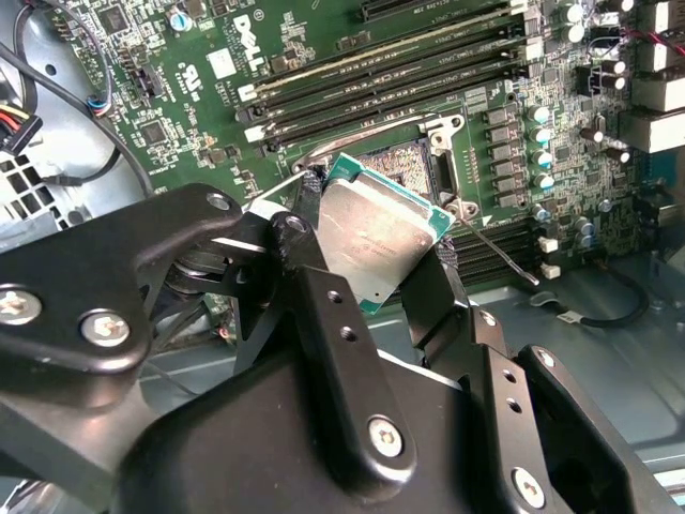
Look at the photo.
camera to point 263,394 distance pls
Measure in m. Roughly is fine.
About 0.07 metres.
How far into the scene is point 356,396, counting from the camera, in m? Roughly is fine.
About 0.07 metres.
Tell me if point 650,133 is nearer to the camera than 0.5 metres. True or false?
True.
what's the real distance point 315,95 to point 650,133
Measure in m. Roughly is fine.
About 0.18 metres.
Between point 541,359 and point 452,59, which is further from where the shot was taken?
Point 452,59.
